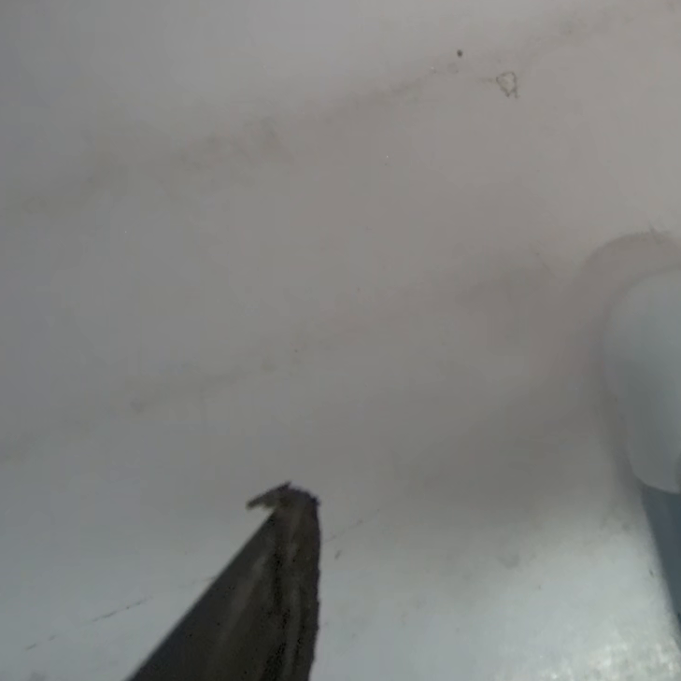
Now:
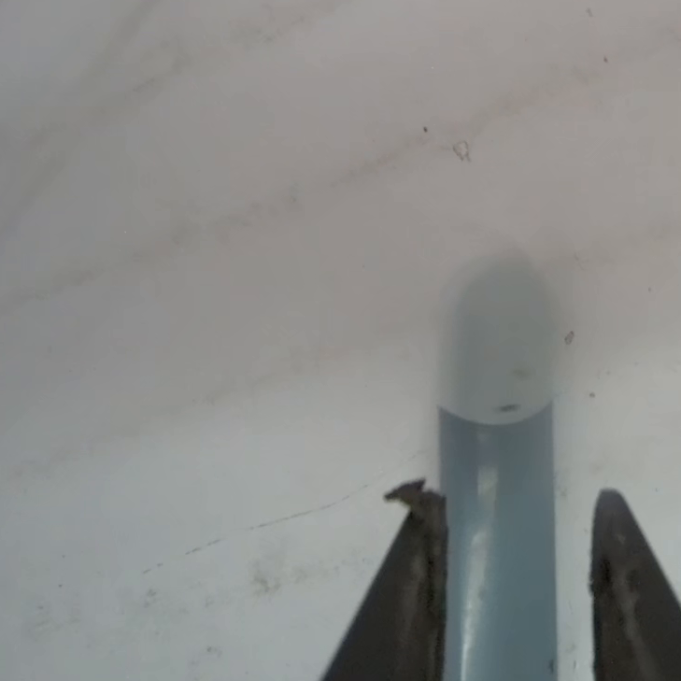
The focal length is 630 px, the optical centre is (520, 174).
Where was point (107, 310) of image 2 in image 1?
out of view
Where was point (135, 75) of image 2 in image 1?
out of view
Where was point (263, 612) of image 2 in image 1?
out of view
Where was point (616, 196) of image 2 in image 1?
out of view
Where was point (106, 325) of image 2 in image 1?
out of view
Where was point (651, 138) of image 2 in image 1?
out of view
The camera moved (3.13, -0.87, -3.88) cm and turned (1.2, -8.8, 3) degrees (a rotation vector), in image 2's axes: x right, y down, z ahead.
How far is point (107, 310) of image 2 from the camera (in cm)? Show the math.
In image 1: out of view, so can't triangulate
Depth by eye ≈ 17.5 cm
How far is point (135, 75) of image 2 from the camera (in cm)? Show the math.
In image 1: out of view, so can't triangulate
Depth by eye ≈ 17.9 cm
